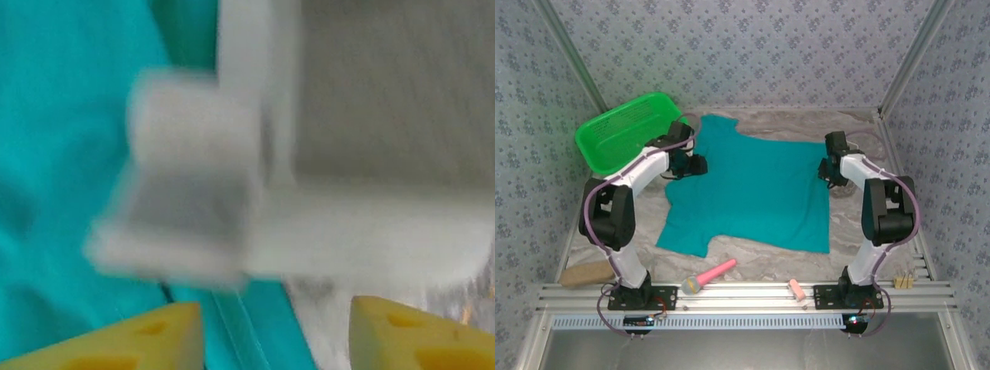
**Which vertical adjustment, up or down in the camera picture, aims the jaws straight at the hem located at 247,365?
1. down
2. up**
1

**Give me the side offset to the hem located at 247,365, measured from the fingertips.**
left 0.7 cm

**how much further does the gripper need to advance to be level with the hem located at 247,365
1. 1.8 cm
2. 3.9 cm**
1

